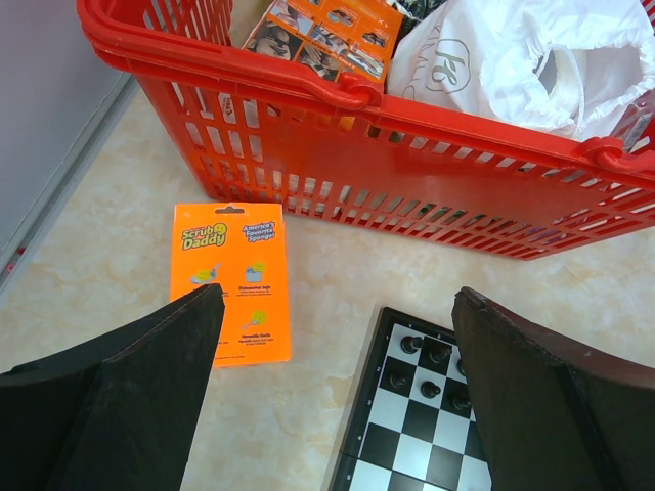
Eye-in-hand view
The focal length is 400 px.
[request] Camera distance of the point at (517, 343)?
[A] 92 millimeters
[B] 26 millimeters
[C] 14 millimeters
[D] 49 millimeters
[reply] A
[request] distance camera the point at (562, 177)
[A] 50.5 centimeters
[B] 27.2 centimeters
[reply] B
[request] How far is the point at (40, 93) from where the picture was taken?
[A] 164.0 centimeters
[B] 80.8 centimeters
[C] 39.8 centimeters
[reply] C
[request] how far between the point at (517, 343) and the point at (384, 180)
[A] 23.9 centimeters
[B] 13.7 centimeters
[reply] A
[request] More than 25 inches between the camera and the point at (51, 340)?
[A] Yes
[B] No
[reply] B
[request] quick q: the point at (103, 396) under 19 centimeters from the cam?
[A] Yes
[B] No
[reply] A
